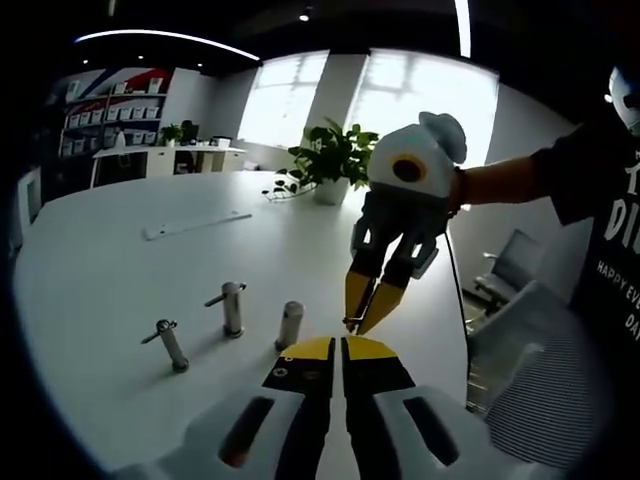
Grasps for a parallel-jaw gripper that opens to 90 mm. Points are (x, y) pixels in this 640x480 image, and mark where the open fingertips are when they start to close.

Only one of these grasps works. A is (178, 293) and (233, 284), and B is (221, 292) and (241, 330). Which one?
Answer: B

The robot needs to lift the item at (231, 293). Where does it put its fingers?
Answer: [[196, 319], [256, 303]]

